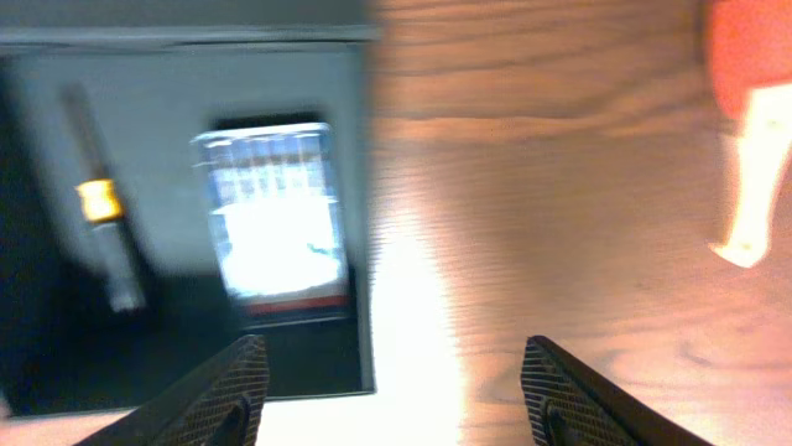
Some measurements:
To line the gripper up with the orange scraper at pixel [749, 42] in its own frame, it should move 8.3 in right and 2.7 in up.
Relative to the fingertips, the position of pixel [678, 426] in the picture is lower.
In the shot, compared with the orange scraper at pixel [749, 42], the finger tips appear lower.
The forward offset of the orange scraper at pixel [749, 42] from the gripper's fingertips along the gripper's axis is 7.5 in.
